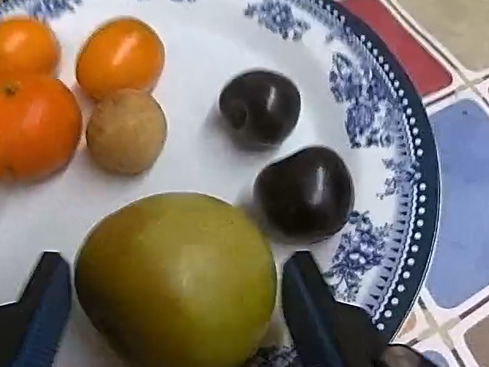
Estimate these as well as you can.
<question>Using the orange @ (24, 123) as the anchor, say whether the greenish-yellow fruit @ (175, 274) is right or left of it in the image.</question>
<answer>right</answer>
<question>Does the greenish-yellow fruit @ (175, 274) come in wider than 3 cm? Reply YES or NO.</question>
<answer>YES</answer>
<question>From the orange @ (24, 123), is the greenish-yellow fruit @ (175, 274) down or up in the frame?</question>
<answer>down</answer>
<question>The orange @ (24, 123) is the goal; which way does the greenish-yellow fruit @ (175, 274) move relative to the camera: farther or closer?</question>
<answer>farther</answer>
